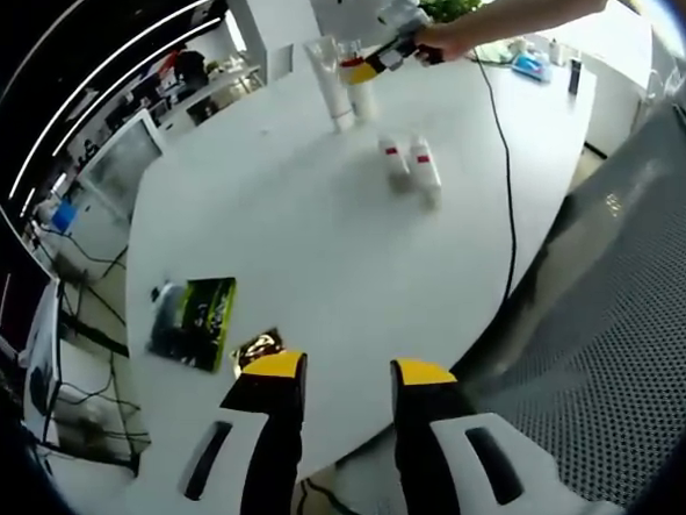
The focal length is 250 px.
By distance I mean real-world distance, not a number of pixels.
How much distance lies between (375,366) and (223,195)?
1.228 feet

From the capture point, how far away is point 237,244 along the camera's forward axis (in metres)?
0.314

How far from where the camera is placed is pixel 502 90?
1.376ft

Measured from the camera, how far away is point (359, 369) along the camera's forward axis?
0.636 ft

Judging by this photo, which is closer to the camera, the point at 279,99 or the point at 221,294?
the point at 221,294

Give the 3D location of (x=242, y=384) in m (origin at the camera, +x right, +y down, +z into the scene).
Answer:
(-0.040, 0.050, 0.082)

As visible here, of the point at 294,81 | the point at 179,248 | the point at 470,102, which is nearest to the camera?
the point at 179,248

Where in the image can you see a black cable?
(508, 185)

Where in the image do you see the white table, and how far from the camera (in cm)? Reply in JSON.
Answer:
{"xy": [301, 250], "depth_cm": 27.9}

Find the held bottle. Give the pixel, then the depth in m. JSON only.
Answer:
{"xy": [363, 94], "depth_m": 0.370}

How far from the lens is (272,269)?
27.5 cm

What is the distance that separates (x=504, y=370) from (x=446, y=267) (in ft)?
0.368

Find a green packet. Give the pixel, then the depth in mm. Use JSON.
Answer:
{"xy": [196, 320], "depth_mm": 258}

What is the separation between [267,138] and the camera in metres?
0.483

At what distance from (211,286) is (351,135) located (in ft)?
1.088

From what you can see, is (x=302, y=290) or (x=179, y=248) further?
(x=179, y=248)

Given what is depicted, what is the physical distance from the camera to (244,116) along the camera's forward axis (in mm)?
653

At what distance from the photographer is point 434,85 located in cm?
47.6

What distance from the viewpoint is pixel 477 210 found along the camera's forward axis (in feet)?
0.812

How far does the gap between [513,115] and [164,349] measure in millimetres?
712

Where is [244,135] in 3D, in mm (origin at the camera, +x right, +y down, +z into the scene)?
(-257, -310, 542)

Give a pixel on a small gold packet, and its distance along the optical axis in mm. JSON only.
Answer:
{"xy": [258, 348], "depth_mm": 225}

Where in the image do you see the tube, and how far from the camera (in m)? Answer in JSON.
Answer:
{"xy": [329, 78], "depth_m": 0.328}
